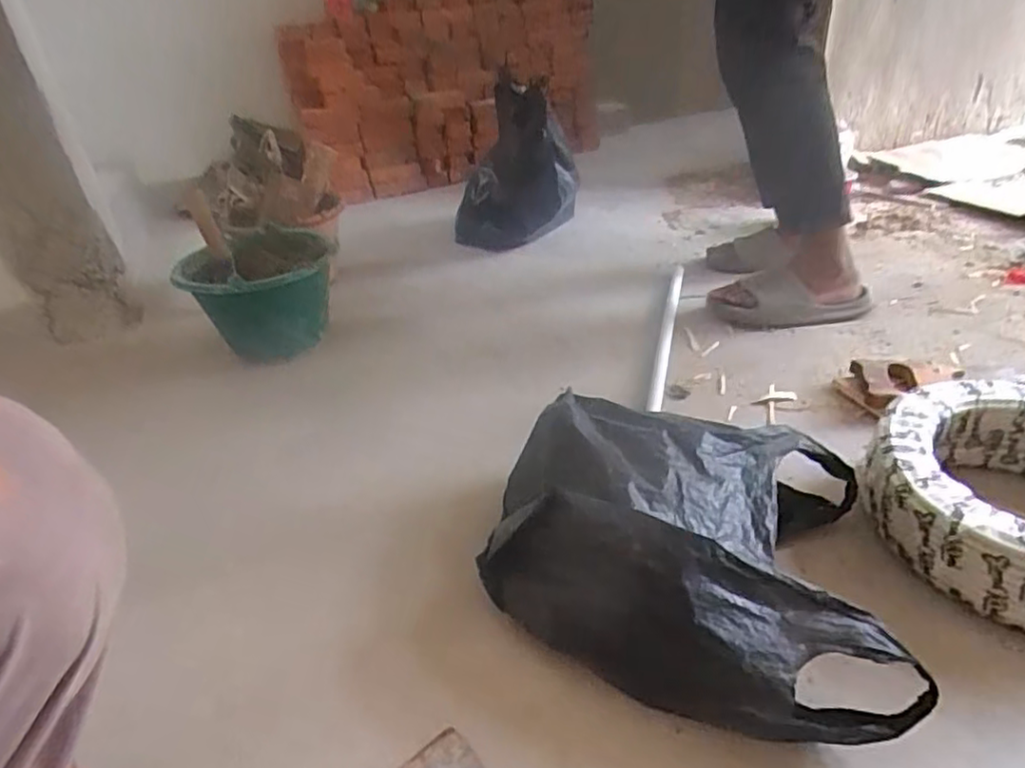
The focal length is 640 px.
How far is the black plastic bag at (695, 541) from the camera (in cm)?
62.7
